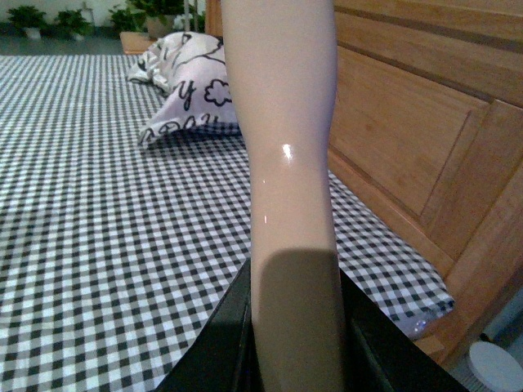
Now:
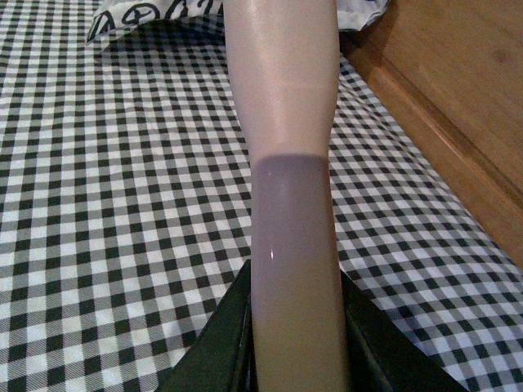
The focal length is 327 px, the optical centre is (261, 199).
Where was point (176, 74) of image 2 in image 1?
[190, 158]
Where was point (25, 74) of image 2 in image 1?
[104, 167]
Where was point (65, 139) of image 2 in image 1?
[133, 196]
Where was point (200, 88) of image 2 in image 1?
[206, 165]
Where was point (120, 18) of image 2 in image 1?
[157, 131]
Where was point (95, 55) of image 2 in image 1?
[141, 153]
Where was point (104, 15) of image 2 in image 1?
[148, 130]
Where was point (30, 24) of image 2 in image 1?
[100, 140]
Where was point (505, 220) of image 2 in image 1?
[393, 215]
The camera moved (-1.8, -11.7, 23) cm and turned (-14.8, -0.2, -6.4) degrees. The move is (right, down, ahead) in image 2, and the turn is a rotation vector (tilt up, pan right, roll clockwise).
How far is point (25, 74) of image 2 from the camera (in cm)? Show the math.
In image 1: (104, 167)
Lens distortion: small
Without the rotation = (104, 167) rotated by (14.8, 0.2, 6.4) degrees = (104, 59)
Parallax in x = 104 - 25 = 79 px
Pixels from centre = 104 - 261 = -157 px
Depth = (focal length * move right - pixels from centre * move ahead) / parallax = (327 * (-1.8) - (-157) * 23) / 79 = (-588.6 - (-3611)) / 79 = 3022.4 / 79 = 38.3 cm
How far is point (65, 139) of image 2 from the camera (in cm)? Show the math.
In image 1: (133, 196)
Lens distortion: small
Without the rotation = (133, 196) rotated by (14.8, 0.2, 6.4) degrees = (135, 95)
Parallax in x = 135 - 65 = 70 px
Pixels from centre = 135 - 261 = -126 px
Depth = (focal length * move right - pixels from centre * move ahead) / parallax = (327 * (-1.8) - (-126) * 23) / 70 = (-588.6 - (-2898)) / 70 = 2309.4 / 70 = 33.0 cm
